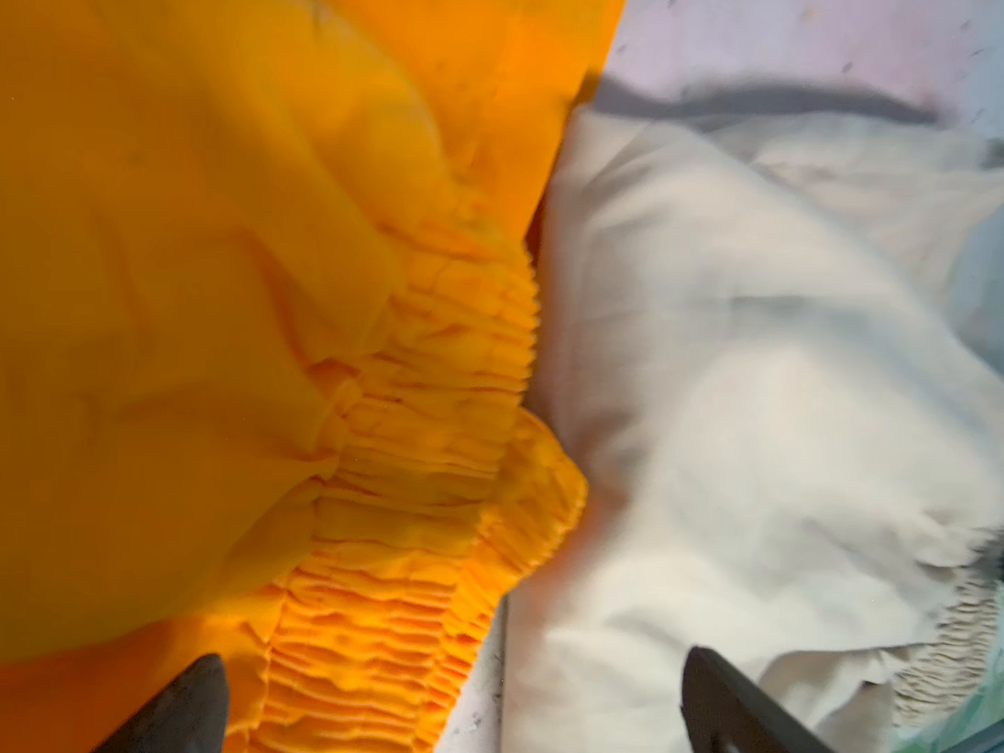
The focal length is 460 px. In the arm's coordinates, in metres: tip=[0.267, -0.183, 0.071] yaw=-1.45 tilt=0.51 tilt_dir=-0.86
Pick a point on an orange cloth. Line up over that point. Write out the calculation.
Orange cloth: pixel (178, 179)
Spot straight below the gripper: (403, 589)
Offset right in the picture ≈ -0.043 m
Offset up in the picture ≈ 0.092 m
Picture right, in the arm's axes = (cos(yaw), sin(yaw)) = (cos(-1.45), sin(-1.45)) = (0.121, -0.993)
Picture up, in the arm's axes = (-sin(yaw), cos(yaw)) = (0.993, 0.121)
Move = offset right * picture right + offset up * picture up = -0.043 * (0.121, -0.993) + 0.092 * (0.993, 0.121) = (0.086, 0.054) m
Target = tip + move = (0.267, -0.183) + (0.086, 0.054) = (0.353, -0.129) m
Distance to move = sqrt(0.086^2 + 0.054^2) = 0.102 m
Lined up to begin with (within 0.02 m)? 0.102 >= 0.02, so no
